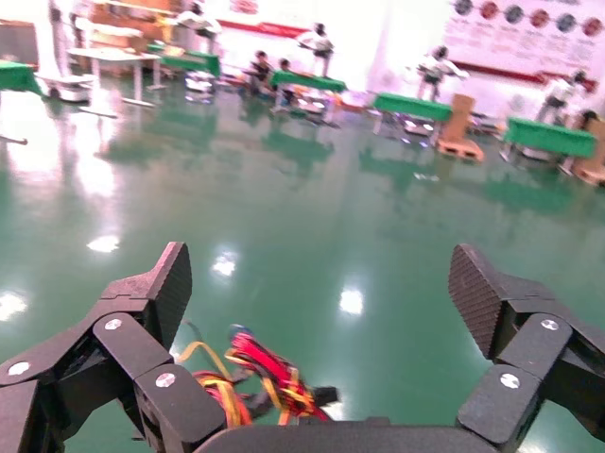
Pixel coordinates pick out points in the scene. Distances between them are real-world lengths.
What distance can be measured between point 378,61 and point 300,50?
1.273 meters

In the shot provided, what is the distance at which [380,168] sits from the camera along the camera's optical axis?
14.570ft

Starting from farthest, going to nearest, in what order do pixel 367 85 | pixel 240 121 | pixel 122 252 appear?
1. pixel 367 85
2. pixel 240 121
3. pixel 122 252

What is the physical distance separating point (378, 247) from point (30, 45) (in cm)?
569.2

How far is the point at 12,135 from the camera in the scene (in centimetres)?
343.9

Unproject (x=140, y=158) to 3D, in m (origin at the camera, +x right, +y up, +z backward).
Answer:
(-1.385, 0.584, -3.481)

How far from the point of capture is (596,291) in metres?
2.801

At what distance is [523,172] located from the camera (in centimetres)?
537.3

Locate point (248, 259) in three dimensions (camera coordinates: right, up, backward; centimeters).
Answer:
(-31.7, -18.9, -238.0)

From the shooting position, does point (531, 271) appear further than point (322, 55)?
No

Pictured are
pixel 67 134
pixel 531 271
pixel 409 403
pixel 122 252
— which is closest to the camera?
pixel 409 403

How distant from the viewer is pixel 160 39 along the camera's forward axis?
6522 mm

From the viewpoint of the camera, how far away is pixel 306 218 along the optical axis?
117.90 inches

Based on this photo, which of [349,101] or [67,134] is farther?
[349,101]

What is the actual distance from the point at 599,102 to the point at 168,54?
681.2cm

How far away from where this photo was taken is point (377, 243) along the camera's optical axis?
2820 millimetres

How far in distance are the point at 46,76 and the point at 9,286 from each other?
3.700 metres

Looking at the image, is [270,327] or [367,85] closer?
[270,327]

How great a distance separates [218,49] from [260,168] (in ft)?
13.361

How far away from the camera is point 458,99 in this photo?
5.550 metres

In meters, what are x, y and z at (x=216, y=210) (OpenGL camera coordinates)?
(-0.595, 0.108, -2.848)

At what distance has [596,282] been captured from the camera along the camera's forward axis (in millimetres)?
2914

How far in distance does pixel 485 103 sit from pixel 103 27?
596.8 centimetres
